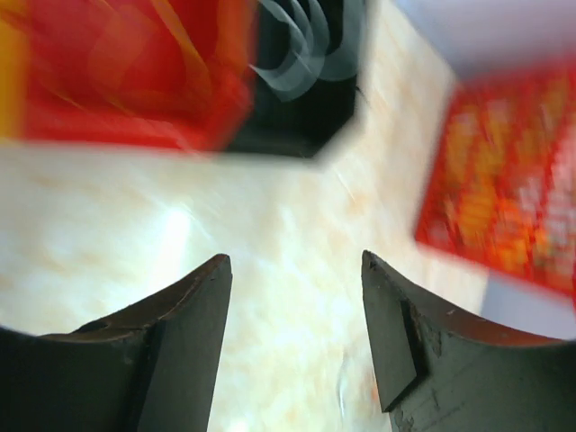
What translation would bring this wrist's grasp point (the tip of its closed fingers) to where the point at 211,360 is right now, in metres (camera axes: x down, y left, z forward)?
(0.028, 0.028, -0.034)

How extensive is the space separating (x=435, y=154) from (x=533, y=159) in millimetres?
141

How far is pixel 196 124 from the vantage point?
9.93 inches

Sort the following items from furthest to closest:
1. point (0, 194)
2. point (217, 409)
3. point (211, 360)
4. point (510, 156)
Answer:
point (510, 156) > point (217, 409) > point (0, 194) > point (211, 360)

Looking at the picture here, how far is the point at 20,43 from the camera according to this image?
6.43 inches

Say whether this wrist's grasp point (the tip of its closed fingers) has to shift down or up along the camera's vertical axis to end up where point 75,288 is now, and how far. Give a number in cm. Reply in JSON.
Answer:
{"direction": "down", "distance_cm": 3.4}

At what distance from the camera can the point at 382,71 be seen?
43.9 cm

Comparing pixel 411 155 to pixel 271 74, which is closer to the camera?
pixel 271 74

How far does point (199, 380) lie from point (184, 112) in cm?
22.0

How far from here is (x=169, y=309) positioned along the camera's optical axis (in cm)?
8.6

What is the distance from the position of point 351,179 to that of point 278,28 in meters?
0.190

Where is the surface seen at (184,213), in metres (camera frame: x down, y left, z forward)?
(-0.002, 0.092, 0.301)

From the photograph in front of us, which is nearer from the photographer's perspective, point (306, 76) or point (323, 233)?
point (306, 76)

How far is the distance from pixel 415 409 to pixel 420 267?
542mm

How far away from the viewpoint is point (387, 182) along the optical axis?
48.5cm

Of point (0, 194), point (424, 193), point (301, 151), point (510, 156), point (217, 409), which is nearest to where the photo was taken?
point (0, 194)

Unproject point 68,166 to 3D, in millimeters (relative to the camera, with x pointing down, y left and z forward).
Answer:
(-35, 154, 240)

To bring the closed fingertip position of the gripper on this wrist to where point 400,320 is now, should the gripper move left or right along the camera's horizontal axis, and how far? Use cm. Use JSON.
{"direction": "right", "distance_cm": 2.7}

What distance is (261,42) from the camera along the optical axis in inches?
12.47

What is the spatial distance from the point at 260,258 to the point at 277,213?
5.0 centimetres

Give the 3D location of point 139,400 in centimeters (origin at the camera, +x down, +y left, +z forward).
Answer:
(3.5, 2.9, 6.5)

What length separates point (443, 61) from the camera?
52.6cm

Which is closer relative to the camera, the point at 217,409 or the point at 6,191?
the point at 6,191

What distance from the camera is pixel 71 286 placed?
25.4 cm

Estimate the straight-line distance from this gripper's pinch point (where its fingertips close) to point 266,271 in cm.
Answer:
22.8

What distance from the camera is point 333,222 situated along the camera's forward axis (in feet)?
1.401

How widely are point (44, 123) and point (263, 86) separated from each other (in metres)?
0.186
